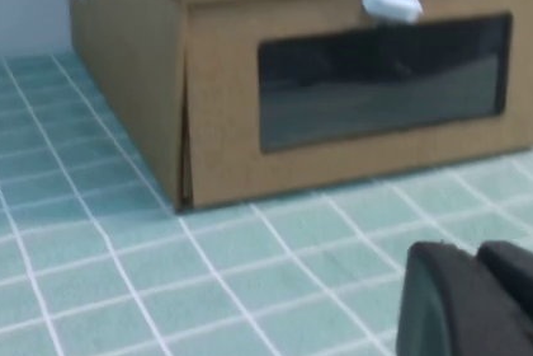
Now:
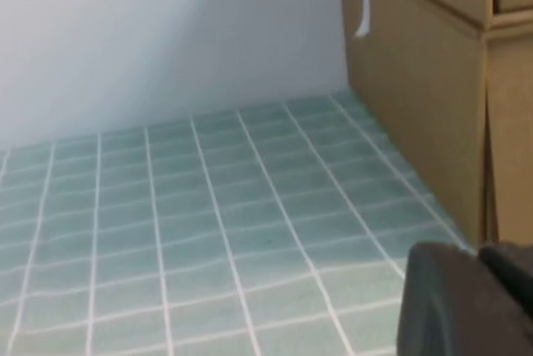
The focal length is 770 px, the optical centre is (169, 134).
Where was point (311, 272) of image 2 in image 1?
[13, 234]
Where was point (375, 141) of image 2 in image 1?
[91, 103]
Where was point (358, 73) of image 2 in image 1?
[79, 34]
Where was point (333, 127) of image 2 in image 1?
[51, 88]
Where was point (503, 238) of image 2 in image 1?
[197, 196]
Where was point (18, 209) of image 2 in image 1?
out of view
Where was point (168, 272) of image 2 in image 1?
out of view
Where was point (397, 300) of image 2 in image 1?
[97, 259]
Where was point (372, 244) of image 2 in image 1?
[78, 204]
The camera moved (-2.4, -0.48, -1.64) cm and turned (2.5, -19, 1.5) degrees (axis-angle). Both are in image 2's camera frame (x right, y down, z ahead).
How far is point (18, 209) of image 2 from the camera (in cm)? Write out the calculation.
Same point in image 1: out of view, so can't triangulate
Depth ≈ 65.3 cm
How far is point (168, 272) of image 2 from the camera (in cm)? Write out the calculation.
Same point in image 1: out of view, so can't triangulate
Depth ≈ 51.6 cm
